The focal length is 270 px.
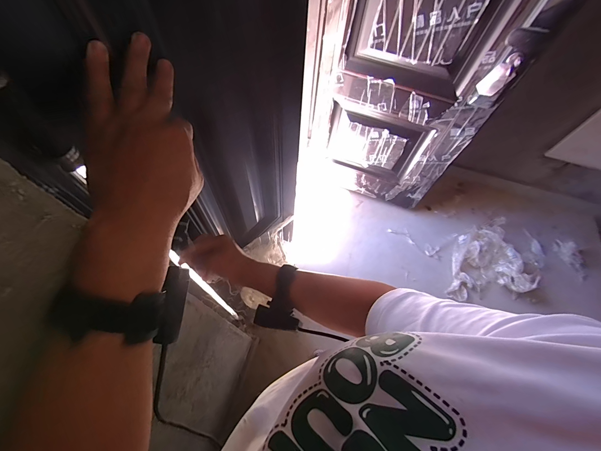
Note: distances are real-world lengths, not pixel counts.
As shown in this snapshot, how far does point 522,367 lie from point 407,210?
174.3cm

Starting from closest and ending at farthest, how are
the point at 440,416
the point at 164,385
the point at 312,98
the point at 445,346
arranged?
1. the point at 440,416
2. the point at 445,346
3. the point at 164,385
4. the point at 312,98

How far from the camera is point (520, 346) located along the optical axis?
18.6 cm

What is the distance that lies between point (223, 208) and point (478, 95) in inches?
40.77

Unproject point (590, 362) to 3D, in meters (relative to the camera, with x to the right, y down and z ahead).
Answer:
(0.171, 0.081, 0.160)

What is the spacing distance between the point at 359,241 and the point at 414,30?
3.600 feet

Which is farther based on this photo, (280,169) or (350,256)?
(350,256)

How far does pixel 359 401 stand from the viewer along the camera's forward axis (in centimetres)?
21.0

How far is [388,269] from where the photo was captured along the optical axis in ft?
5.54

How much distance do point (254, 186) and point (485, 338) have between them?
1.531 feet

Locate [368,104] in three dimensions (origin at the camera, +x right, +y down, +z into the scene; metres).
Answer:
(0.309, -0.551, 1.241)

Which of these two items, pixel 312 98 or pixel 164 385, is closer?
pixel 164 385

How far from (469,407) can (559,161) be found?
6.827 feet

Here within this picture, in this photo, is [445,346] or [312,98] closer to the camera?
[445,346]

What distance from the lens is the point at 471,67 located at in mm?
959

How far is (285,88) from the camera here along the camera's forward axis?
17.48 inches

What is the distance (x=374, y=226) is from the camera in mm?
1716

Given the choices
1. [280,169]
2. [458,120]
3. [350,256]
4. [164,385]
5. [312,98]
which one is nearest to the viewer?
[164,385]

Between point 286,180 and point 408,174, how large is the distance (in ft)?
3.60

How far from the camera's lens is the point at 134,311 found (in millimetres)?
198

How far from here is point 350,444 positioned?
0.19 meters

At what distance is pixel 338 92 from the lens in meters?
1.25

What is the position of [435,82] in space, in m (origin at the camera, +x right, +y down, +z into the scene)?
(0.516, -0.548, 1.041)
